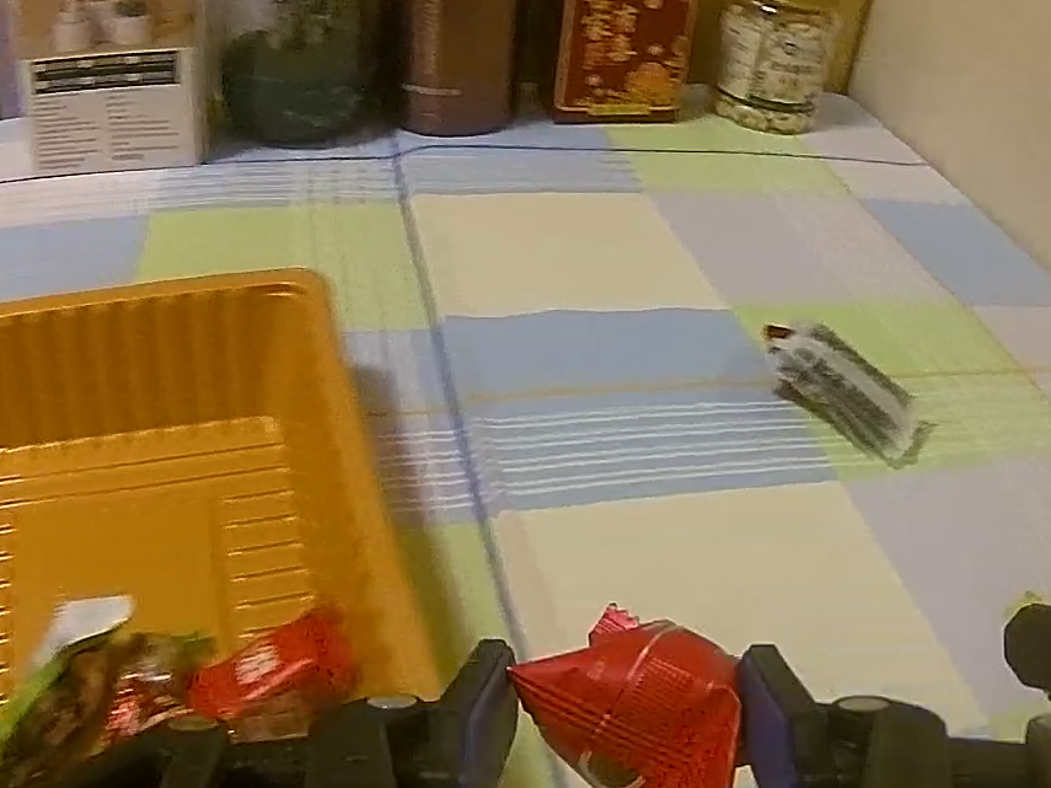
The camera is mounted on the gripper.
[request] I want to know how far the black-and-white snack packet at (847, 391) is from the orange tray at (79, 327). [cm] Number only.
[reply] 36.8
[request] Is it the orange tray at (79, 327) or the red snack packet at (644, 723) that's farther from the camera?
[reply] orange tray
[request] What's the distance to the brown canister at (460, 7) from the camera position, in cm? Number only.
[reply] 60.8
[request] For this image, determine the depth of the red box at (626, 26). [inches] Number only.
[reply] 26.1
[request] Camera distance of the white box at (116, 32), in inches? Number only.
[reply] 19.6
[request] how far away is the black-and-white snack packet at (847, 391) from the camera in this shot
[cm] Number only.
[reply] 45.1
